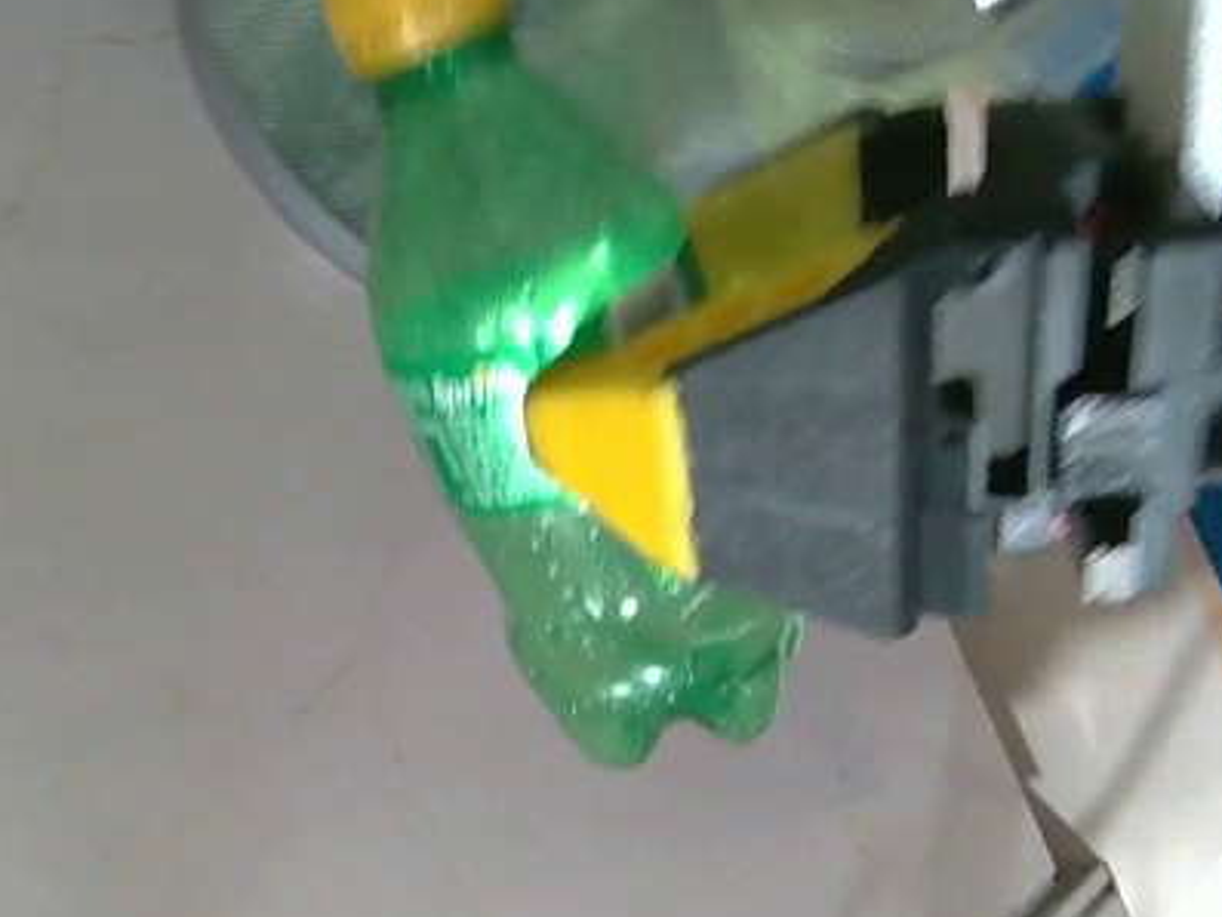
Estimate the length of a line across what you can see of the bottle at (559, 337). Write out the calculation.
Real size ≈ 5.2 cm
Edge pixels: (395, 385), (691, 300)
Apparent size = sqrt((691 - 395)^2 + (385 - 300)^2) = 308 px
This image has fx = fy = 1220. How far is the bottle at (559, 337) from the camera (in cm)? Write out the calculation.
Distance = focal length * real size / apparent size = 1220 * 5.2 / 308 = 20.6 cm
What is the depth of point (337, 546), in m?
0.42
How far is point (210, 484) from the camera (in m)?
0.39
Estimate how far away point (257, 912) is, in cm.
34.9
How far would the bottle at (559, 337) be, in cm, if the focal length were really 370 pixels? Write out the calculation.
Distance = focal length * real size / apparent size = 370 * 5.2 / 308 = 6.2 cm
